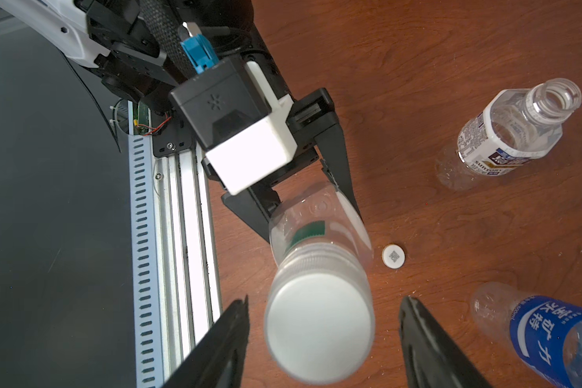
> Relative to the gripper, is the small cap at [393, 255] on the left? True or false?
false
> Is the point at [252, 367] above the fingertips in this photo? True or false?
false
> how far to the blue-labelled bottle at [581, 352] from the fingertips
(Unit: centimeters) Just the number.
21.8
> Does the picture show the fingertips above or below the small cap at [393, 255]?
below
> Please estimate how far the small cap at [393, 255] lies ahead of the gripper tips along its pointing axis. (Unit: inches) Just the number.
8.5
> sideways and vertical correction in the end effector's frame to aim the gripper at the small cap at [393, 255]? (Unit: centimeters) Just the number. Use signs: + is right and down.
[9.1, 18.2]
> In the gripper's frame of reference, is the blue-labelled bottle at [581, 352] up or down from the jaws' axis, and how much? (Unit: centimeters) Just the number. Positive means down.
10.8
